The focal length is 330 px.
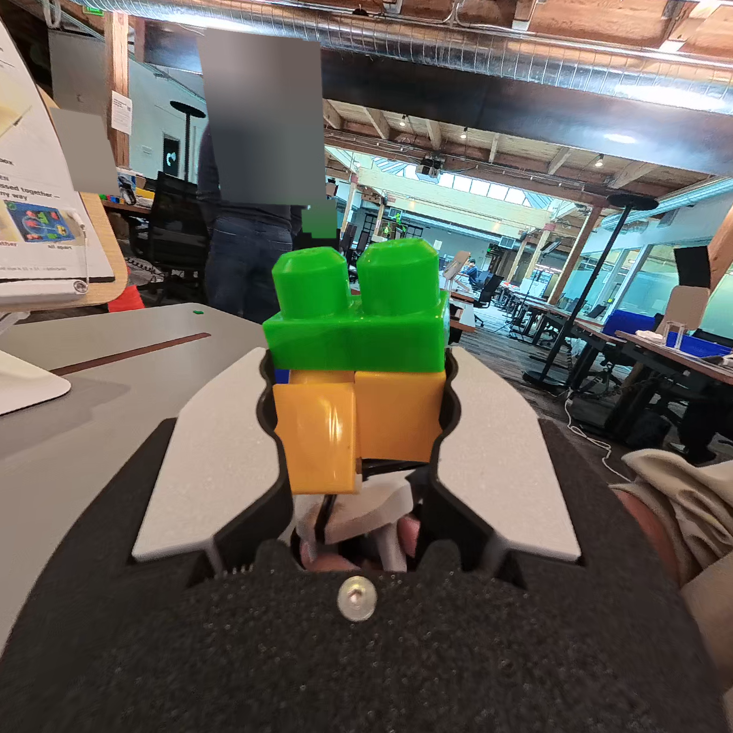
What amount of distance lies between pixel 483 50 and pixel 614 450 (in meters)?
3.593

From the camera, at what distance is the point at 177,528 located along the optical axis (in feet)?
0.200

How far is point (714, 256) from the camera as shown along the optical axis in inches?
125.19

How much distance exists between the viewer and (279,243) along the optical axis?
1.504 meters

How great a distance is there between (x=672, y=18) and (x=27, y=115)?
4514 mm

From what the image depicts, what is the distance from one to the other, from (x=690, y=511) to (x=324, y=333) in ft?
1.309

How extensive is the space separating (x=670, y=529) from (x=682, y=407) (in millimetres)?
3606

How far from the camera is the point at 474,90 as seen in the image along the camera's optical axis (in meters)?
3.506

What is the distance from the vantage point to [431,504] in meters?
0.072

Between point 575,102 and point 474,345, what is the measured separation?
2776mm

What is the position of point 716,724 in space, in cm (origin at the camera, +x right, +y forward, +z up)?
(4.4, 4.1, -4.5)

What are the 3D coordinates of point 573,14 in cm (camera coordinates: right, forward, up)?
(180.8, 295.3, 307.6)

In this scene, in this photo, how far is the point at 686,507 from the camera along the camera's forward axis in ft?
1.007

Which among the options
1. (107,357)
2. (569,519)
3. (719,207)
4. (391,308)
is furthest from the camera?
(719,207)

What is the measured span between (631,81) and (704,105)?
622 mm

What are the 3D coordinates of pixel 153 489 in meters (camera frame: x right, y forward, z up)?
(-0.046, 0.069, -0.026)

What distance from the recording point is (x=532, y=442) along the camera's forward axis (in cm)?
8.2

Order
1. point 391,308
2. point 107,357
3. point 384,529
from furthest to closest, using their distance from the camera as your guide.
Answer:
point 107,357 → point 384,529 → point 391,308

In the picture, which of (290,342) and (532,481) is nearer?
(532,481)

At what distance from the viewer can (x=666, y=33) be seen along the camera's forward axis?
2843 millimetres

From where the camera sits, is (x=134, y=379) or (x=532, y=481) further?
(x=134, y=379)

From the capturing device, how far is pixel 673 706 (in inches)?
1.66

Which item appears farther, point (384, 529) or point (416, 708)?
point (384, 529)
